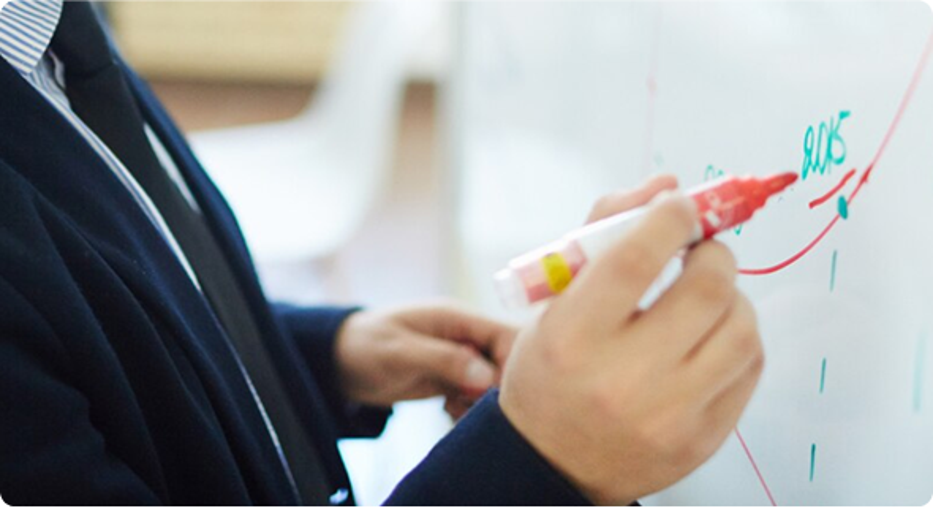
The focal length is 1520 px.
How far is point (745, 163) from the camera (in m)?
0.688
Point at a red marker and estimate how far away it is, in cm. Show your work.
Position in the image: (609, 230)
Edge pixels: (495, 284), (796, 176)
Apparent size = sqrt((796 - 495)^2 + (284 - 176)^2) = 320 px
Physical size: about 12.5 cm
Depth = focal length * physical size / apparent size = 1520 * 12.5 / 320 = 59.4 cm
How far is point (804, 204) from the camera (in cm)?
64.7
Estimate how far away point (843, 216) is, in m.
0.625
